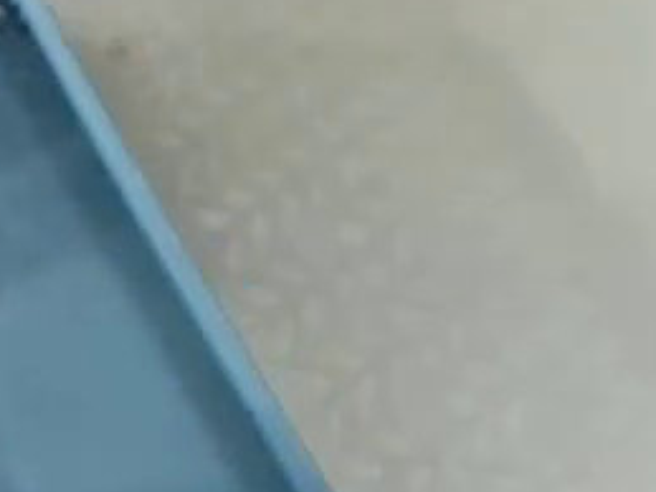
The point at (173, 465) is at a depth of 31.1 cm.
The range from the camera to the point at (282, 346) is 32.0 cm.
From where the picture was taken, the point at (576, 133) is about 33.5 cm away.
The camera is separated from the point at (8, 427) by 31.3 cm.
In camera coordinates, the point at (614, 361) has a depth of 31.7 cm.
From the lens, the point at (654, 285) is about 32.3 cm away.
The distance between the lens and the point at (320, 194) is 33.2 cm.
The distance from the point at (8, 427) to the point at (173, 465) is 6.3 cm.
